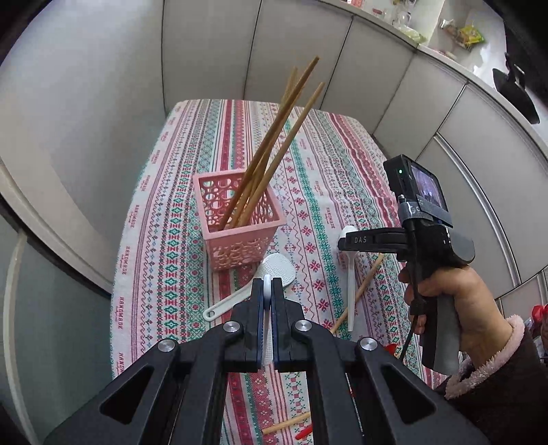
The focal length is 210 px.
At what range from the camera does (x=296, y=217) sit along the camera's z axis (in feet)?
1.075

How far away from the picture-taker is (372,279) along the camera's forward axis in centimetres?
29.8

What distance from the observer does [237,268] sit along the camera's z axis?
0.878 feet

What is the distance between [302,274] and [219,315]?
124 millimetres

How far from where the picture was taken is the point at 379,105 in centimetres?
91.7

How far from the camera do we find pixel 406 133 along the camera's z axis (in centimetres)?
83.4

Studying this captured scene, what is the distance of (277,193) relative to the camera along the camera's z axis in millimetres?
352

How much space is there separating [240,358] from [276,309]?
0.097 feet

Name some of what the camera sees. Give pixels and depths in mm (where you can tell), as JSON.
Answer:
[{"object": "spoon", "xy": [350, 274], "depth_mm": 293}, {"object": "white rice paddle", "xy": [274, 274]}, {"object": "pink openwork basket", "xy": [239, 223]}, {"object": "thin white utensil", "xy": [267, 322]}, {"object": "red utensil", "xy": [304, 433]}]

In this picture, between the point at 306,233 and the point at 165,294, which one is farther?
the point at 306,233

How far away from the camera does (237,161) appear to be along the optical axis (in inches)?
14.88

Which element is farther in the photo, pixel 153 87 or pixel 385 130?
pixel 385 130

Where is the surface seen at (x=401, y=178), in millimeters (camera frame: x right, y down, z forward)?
(131, -52, 171)

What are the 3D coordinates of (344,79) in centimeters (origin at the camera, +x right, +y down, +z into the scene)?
(38.3, -75.7, 79.8)

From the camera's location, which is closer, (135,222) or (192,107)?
(135,222)

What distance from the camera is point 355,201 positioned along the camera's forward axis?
37.3 centimetres

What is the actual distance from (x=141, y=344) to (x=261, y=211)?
0.216 meters

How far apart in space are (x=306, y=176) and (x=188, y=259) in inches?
10.44
